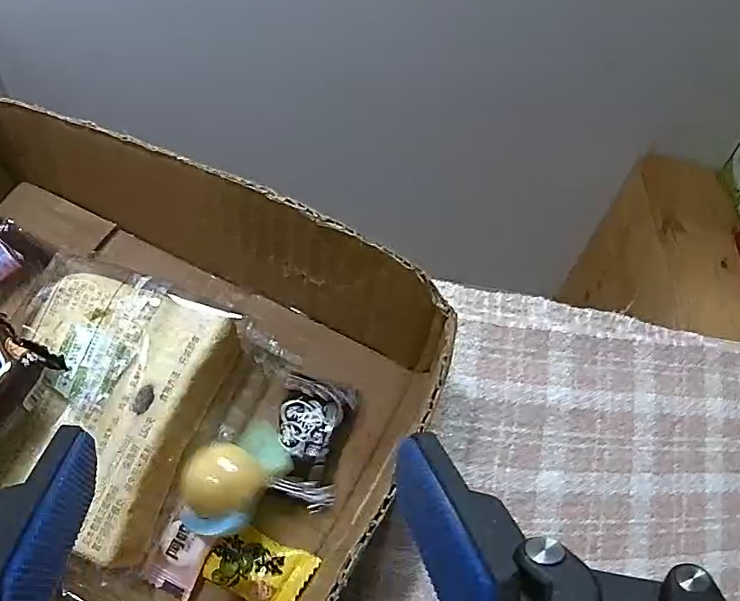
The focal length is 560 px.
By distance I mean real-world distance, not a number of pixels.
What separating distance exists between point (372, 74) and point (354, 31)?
6.6 cm

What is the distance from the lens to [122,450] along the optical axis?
0.170 metres

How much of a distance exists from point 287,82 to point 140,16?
0.666 ft

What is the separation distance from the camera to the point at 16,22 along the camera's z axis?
560mm

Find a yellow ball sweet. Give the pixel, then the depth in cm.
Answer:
[225,473], 18.3 cm

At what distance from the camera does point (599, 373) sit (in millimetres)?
248

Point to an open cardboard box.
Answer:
(201,160)

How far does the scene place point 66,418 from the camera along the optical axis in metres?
0.174

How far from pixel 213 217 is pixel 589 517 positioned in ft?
0.674

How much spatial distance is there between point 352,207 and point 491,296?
616 mm

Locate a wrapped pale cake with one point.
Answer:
(148, 393)

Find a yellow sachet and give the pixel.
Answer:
(259, 568)

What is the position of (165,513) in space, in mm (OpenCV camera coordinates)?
(-71, 78, 180)

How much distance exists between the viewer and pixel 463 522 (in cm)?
9.0

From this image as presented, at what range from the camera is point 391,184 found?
31.69 inches

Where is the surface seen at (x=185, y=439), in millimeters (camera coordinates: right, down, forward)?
(-66, 51, 189)

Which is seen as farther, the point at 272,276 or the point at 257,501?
the point at 272,276

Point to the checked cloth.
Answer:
[597,446]

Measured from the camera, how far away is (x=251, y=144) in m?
0.758

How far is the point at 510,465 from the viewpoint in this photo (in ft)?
0.733

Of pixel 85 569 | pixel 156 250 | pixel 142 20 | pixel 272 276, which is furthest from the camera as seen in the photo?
pixel 142 20

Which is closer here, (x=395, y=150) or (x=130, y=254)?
(x=130, y=254)
